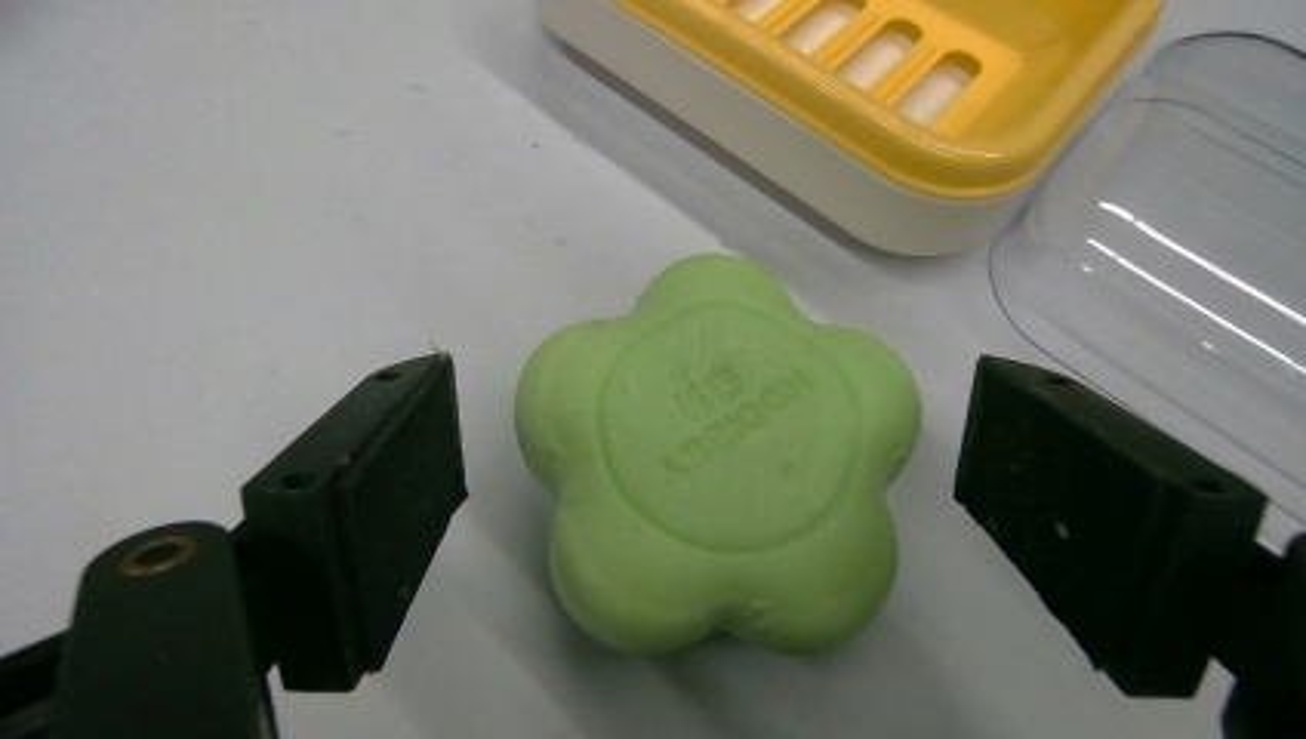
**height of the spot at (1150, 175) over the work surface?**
0.0 cm

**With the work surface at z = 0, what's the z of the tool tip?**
2.2 cm

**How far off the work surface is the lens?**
12.6 cm

